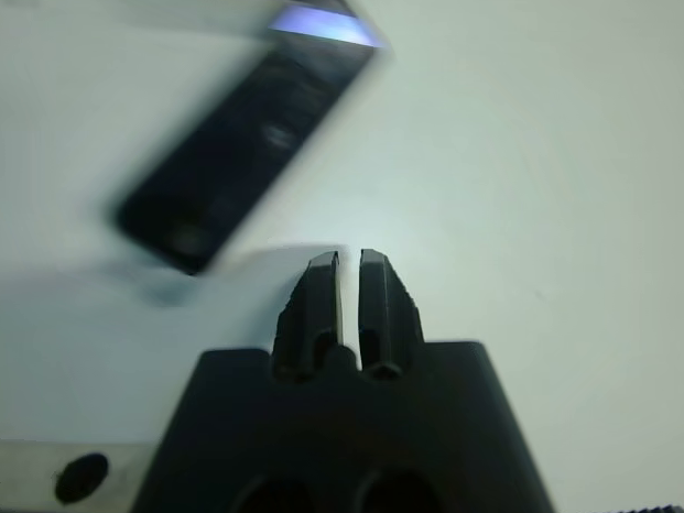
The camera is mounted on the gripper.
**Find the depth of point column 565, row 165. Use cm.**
17 cm.

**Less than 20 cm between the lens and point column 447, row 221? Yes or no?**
Yes.

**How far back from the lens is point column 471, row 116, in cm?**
14 cm.

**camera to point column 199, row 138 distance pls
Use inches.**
4 in.

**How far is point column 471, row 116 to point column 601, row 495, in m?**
0.29 m.

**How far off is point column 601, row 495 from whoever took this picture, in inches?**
9 in.

